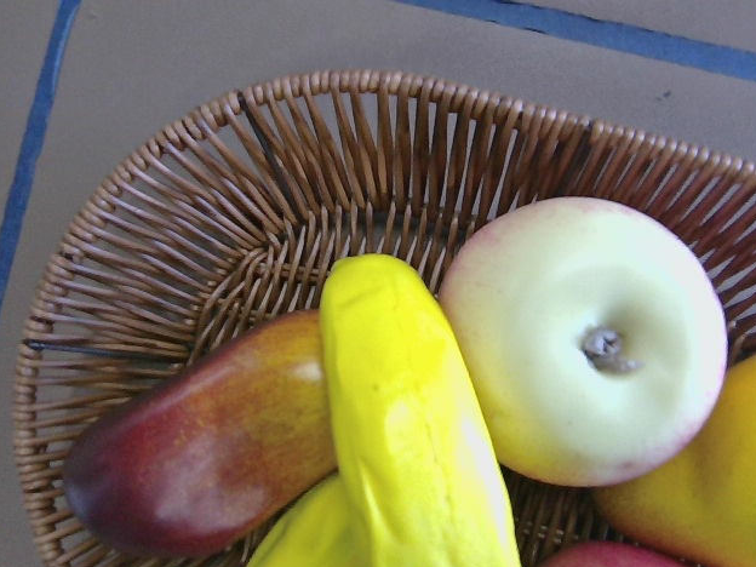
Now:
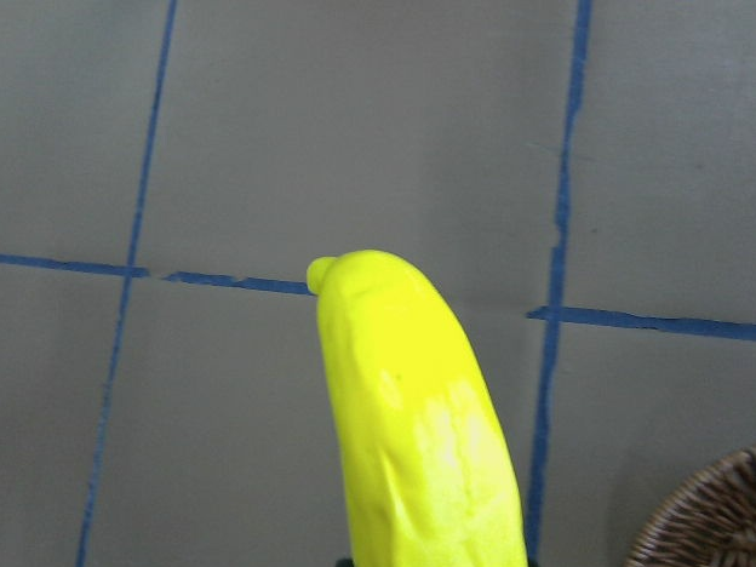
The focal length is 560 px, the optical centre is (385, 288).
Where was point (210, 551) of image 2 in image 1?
out of view
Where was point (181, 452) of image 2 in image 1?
out of view
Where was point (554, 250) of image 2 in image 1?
out of view
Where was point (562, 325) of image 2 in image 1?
out of view
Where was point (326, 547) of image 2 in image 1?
out of view
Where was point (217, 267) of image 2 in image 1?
out of view
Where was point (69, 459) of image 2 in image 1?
out of view
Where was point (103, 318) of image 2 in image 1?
out of view
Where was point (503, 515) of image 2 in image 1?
moved
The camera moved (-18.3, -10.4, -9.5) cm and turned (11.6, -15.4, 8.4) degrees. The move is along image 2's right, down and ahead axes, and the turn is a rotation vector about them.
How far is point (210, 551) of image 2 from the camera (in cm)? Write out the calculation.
In image 1: out of view, so can't triangulate
Depth ≈ 46.1 cm
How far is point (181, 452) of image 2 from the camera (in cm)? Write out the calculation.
In image 1: out of view, so can't triangulate
Depth ≈ 48.7 cm
